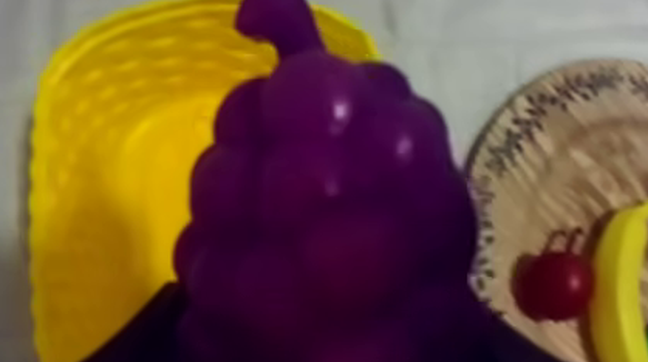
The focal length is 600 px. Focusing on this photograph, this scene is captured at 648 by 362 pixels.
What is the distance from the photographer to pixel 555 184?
1.427 feet

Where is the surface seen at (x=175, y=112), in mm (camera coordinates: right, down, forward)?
(-105, -49, 415)

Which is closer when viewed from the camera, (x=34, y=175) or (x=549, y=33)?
(x=34, y=175)

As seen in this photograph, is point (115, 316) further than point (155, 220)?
No

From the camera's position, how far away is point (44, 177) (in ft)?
0.947

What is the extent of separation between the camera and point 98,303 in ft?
1.091

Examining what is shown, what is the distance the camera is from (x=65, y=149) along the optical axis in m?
0.327

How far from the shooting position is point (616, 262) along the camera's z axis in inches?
15.37

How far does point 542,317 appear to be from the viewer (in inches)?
15.42

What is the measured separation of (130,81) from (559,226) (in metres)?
0.324

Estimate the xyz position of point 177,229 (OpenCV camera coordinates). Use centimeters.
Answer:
(-9.9, 3.3, 39.6)

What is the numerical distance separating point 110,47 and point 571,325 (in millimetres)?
370

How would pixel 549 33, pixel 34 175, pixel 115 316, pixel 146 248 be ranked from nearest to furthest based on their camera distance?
pixel 34 175 < pixel 115 316 < pixel 146 248 < pixel 549 33

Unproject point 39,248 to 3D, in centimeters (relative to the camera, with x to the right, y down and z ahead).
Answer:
(-14.2, 3.4, 27.4)

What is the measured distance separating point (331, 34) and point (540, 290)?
217mm

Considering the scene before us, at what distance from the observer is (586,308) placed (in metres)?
0.415

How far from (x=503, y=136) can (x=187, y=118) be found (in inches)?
9.08

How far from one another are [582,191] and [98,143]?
357 millimetres

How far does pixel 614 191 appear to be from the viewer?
1.449ft

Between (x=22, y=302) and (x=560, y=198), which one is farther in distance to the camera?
(x=560, y=198)

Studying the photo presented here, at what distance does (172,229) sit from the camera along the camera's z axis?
39.6 centimetres

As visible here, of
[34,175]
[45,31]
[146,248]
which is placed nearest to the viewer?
[34,175]

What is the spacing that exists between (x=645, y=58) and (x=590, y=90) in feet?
0.295
